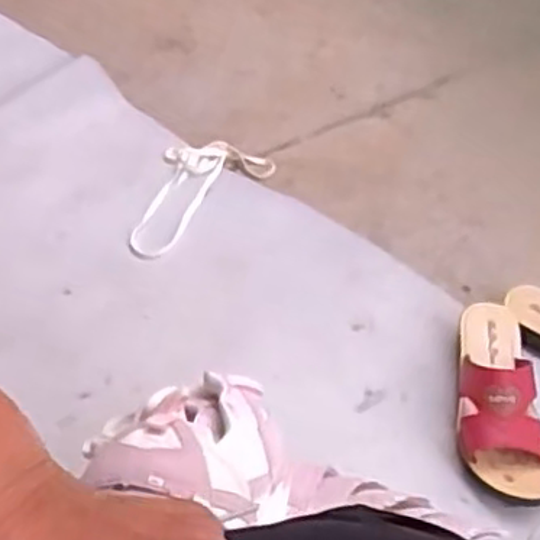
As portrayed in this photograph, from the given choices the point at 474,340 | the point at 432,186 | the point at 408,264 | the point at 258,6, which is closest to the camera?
the point at 474,340

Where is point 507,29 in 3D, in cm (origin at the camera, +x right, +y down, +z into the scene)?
(44.4, -44.9, 156.1)

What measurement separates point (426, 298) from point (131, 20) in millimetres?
779

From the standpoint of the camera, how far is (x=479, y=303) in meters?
0.95

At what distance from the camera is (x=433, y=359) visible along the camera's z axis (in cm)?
94.9

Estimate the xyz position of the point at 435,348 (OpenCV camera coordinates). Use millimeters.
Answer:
(185, 87, 957)

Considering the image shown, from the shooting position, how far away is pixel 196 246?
42.43 inches

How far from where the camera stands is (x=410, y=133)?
1256 millimetres

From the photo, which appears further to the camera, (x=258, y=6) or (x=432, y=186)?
(x=258, y=6)

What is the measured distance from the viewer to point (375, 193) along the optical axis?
1164mm

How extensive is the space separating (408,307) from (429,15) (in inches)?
28.35

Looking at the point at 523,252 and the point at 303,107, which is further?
the point at 303,107

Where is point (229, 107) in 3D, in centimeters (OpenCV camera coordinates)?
(-6.1, -24.7, 129.9)

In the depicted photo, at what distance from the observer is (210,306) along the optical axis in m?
1.01

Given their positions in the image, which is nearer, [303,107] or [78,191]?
[78,191]

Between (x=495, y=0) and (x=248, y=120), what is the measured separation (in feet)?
2.06

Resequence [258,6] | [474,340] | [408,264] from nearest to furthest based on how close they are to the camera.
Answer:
[474,340], [408,264], [258,6]

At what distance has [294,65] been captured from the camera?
1371 millimetres

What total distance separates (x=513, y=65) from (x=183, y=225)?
2.411 feet

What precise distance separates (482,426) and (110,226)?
1.781ft

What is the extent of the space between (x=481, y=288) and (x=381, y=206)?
0.629ft

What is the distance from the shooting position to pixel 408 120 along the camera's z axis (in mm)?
1281

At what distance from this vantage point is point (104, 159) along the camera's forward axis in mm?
1199
